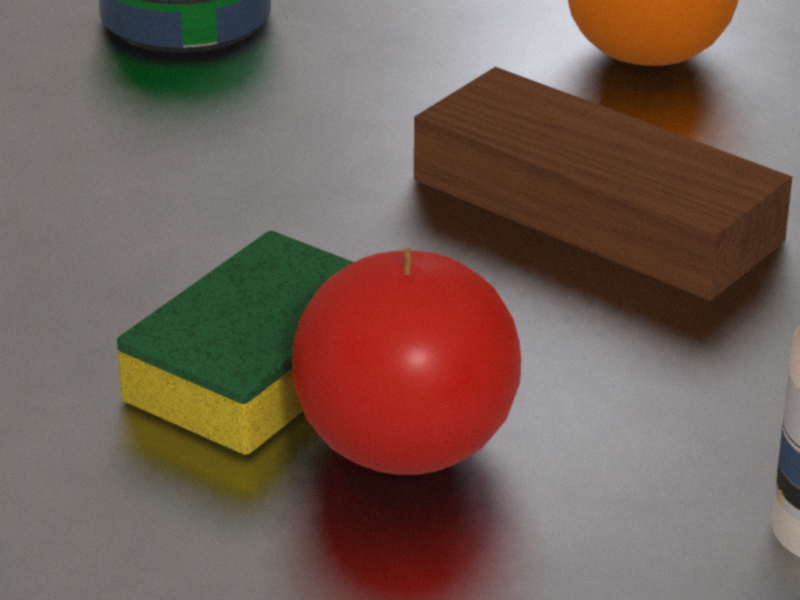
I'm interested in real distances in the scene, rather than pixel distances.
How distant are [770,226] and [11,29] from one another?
0.403m

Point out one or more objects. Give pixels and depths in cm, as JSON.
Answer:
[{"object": "sponge", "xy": [228, 344], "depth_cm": 91.4}]

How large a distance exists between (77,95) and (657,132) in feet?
0.915

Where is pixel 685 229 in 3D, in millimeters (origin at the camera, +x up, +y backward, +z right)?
(29, -986, 116)

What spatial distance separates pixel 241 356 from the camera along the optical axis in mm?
908

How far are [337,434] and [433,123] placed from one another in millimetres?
226

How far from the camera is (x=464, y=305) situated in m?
0.862

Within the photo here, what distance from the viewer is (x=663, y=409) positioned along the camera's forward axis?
0.932m

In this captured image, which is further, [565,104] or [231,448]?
[565,104]

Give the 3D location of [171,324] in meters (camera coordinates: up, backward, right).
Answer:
(-0.009, -0.925, -0.087)

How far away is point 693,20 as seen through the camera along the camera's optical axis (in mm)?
1123

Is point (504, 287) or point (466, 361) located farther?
point (504, 287)

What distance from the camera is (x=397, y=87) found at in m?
1.146

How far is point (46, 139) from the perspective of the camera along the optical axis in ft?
3.619

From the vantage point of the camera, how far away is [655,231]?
997 mm

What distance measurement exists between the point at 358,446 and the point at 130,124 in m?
0.302

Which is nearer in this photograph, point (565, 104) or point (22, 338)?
point (22, 338)

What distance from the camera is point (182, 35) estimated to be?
3.820ft
